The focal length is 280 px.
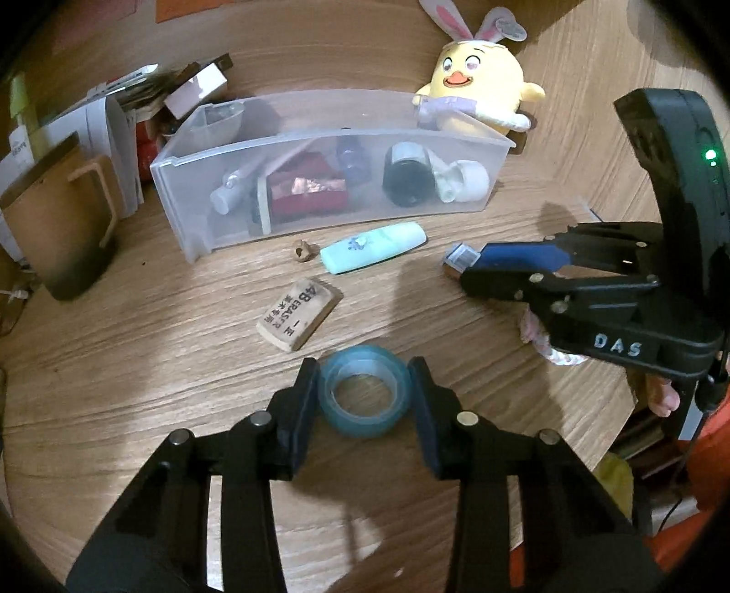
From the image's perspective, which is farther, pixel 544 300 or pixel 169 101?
pixel 169 101

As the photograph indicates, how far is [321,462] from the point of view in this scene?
10.4 centimetres

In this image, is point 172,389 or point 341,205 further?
point 341,205

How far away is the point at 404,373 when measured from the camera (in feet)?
0.381

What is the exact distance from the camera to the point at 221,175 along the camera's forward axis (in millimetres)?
136

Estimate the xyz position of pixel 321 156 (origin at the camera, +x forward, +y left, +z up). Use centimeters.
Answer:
(15.2, 2.6, 8.3)

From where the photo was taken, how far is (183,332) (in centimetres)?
13.7

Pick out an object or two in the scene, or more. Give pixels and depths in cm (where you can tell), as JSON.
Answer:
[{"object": "tan eraser", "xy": [299, 315], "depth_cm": 13.9}, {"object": "brown mug", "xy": [59, 228]}, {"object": "yellow plush chick", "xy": [479, 78], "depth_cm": 27.1}, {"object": "small brown nub", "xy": [301, 251], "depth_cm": 17.8}, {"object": "mint tube", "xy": [372, 247], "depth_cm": 17.4}, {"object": "clear plastic bin", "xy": [329, 135]}]

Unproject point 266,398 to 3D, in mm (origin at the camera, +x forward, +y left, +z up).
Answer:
(120, 46, -49)

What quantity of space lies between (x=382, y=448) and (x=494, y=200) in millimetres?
256

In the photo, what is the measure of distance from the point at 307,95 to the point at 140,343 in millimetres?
273

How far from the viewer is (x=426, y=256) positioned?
192 millimetres

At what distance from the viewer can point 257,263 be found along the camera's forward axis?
0.576 feet

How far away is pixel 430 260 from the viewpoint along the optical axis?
0.189m

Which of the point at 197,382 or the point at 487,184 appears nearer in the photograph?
the point at 197,382

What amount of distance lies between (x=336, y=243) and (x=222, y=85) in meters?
0.257

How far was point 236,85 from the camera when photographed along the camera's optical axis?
27.5cm

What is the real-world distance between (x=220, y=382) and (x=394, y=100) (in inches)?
12.86
